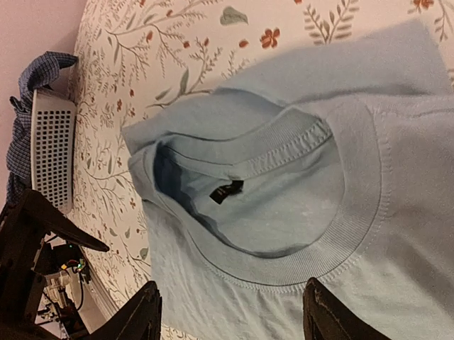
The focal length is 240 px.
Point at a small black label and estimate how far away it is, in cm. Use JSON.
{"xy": [223, 191], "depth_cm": 14.9}
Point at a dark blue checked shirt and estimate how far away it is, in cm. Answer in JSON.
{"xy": [41, 72], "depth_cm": 35.3}
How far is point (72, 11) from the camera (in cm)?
48.7
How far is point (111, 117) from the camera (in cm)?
32.2
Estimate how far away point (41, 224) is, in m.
0.156
